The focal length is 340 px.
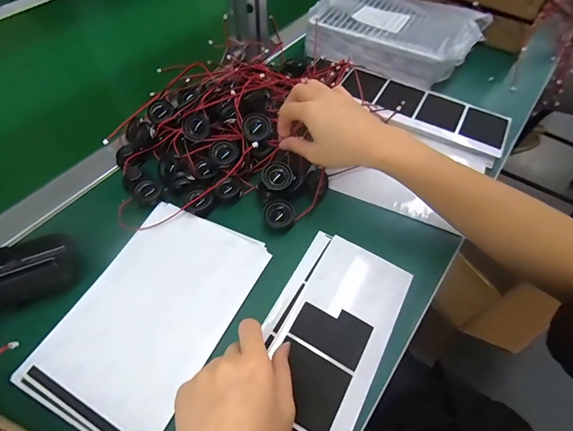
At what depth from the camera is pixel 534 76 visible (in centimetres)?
51.2

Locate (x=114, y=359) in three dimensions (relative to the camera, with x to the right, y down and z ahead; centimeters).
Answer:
(-14.0, 11.7, 27.1)

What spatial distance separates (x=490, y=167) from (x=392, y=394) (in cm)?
29.0

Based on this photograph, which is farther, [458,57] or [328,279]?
[458,57]

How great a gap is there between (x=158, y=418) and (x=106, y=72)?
858mm

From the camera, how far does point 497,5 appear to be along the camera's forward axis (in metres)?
0.505

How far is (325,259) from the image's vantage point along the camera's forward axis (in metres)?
0.318

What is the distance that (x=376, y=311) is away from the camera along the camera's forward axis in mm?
294

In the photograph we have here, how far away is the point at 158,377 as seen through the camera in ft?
0.873

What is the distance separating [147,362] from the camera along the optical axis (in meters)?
0.273

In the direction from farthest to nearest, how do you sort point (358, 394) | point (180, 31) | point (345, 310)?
point (180, 31), point (345, 310), point (358, 394)

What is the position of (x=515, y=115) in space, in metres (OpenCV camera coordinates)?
(0.319, -0.140, 0.476)

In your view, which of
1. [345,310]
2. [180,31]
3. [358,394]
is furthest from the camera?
[180,31]

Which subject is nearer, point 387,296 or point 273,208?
point 387,296

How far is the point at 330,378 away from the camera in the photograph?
10.38 inches

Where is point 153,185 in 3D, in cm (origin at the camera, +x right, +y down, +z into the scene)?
(-14.0, -3.1, 35.0)

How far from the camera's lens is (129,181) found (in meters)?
0.357

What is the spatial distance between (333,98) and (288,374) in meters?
0.237

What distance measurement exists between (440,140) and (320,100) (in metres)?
0.186

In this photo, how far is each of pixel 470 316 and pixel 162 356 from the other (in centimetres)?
67.6

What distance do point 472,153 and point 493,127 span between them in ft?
0.223

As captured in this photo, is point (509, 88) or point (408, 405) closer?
point (408, 405)

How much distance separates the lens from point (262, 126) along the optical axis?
351mm
